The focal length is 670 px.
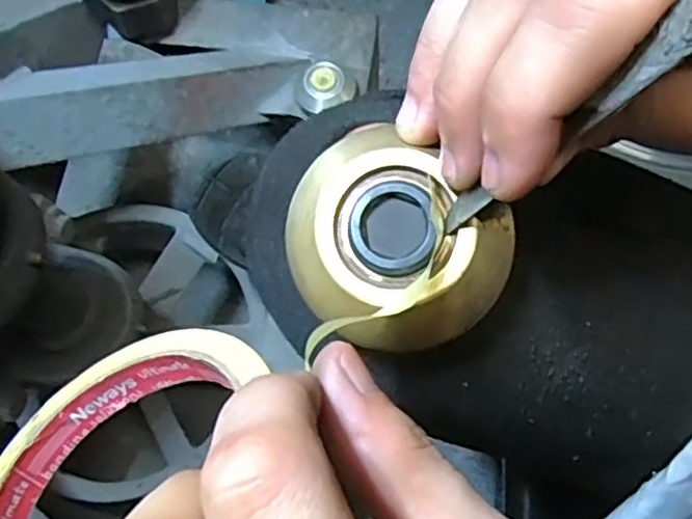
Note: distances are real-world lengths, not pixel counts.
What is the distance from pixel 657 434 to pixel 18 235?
365mm

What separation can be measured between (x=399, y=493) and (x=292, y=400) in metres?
0.034

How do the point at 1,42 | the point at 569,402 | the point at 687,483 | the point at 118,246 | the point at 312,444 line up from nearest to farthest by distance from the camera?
1. the point at 312,444
2. the point at 569,402
3. the point at 687,483
4. the point at 1,42
5. the point at 118,246

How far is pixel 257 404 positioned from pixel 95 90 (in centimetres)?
53.2

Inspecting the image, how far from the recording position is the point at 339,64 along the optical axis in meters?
0.707

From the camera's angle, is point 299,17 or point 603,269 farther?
point 299,17

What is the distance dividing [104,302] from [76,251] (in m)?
0.057

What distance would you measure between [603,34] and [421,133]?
0.060 m

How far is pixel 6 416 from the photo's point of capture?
0.581 metres

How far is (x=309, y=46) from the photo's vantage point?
0.713m

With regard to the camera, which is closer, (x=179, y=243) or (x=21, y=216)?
(x=21, y=216)

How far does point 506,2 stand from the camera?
142 mm

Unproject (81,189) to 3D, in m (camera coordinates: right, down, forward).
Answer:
(-0.381, -0.101, 0.966)

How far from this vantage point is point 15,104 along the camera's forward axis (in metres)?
0.545

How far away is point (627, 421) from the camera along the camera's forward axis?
24.0cm

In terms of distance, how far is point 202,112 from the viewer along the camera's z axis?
0.655 metres

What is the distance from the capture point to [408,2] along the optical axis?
104.8 centimetres

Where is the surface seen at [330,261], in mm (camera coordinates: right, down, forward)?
(-4, 0, 182)

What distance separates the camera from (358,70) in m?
0.702

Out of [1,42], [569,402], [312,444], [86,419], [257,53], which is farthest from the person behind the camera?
[257,53]

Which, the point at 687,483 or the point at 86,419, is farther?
the point at 687,483

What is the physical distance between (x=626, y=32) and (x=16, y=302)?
40.2 centimetres

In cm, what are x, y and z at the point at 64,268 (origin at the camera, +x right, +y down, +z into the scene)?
(-24.9, 0.8, 59.4)
